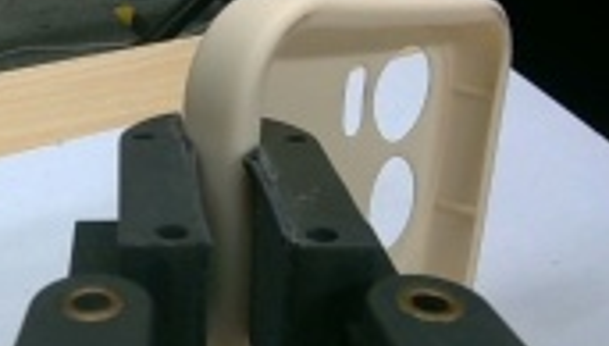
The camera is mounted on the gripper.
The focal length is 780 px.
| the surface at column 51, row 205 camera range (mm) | 413 |
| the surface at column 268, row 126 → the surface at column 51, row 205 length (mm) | 329 |
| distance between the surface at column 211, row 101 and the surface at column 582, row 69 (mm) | 1187 |
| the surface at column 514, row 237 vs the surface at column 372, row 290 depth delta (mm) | 446 |
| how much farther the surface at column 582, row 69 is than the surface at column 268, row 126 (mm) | 1099 |
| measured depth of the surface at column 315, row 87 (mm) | 160 |
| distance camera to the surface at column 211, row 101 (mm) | 105 |
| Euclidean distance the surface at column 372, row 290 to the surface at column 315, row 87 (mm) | 88 |
